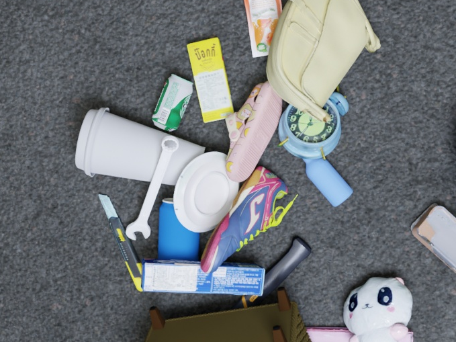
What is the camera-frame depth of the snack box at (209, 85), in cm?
116.7
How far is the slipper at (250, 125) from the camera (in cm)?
114.6
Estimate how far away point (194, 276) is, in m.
1.117
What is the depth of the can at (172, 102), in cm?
116.7
